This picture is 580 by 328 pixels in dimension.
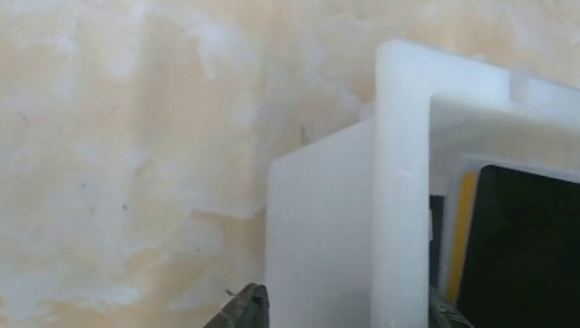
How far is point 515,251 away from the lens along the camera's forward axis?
4.75 inches

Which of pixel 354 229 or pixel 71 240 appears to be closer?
pixel 354 229

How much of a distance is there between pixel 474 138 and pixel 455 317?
0.140 ft

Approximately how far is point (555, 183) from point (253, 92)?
0.333 ft

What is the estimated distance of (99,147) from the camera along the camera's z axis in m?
0.17

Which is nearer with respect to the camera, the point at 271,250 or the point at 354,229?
the point at 354,229

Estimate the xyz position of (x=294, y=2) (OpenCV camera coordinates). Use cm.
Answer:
(0.2, -5.3, 20.4)

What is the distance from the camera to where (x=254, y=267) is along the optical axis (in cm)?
18.0

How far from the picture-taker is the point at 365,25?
8.48 inches

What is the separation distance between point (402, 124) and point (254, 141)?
0.08 metres

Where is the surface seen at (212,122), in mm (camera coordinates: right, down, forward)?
(-23, -12, 183)

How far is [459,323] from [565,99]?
58 mm

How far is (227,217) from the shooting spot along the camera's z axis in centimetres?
17.9

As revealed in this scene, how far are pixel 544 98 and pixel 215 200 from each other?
0.311 ft

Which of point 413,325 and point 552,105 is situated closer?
point 413,325

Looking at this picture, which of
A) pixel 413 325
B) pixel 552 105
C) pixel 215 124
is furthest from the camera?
pixel 215 124

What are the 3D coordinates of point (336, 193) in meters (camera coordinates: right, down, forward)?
(0.011, 0.007, 0.137)

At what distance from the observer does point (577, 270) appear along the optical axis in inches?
4.49

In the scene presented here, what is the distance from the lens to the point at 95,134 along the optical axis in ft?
0.55

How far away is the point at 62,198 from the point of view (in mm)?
161

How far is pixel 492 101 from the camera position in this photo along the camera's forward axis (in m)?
0.13

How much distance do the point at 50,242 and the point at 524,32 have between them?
201mm

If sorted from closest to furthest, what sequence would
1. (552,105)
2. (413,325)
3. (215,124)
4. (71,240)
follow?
(413,325) < (552,105) < (71,240) < (215,124)
